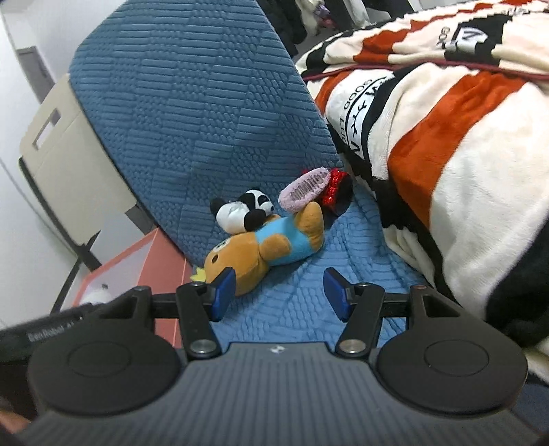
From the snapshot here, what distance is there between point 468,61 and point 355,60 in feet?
0.822

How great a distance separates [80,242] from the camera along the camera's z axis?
1.595 feet

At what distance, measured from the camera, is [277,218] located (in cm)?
38.9

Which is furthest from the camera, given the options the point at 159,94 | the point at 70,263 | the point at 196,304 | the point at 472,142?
the point at 70,263

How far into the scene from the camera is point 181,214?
15.97 inches

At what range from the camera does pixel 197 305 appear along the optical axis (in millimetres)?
77

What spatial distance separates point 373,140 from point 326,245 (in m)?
0.179

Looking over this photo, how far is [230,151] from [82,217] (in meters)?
0.397

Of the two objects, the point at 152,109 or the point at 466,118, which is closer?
the point at 466,118

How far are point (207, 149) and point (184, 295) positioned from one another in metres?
0.315

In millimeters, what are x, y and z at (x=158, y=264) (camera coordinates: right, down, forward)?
(-209, 82, 397)

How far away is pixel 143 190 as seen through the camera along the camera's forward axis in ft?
1.245

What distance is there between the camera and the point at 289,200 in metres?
0.349

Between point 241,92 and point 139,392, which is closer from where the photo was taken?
point 139,392

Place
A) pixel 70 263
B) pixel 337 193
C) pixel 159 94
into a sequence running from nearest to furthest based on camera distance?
pixel 159 94
pixel 337 193
pixel 70 263

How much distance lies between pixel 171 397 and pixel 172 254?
444 millimetres

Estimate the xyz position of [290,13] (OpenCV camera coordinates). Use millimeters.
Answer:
(60, -1085, 1035)

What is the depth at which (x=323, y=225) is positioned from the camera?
1.159ft

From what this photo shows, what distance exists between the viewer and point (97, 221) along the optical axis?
0.451 meters

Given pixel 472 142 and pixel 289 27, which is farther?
pixel 289 27

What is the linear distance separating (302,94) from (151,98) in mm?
224

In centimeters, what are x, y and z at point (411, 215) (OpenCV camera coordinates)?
(14.5, -0.1, 25.2)

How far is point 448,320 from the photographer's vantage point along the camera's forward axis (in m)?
0.060
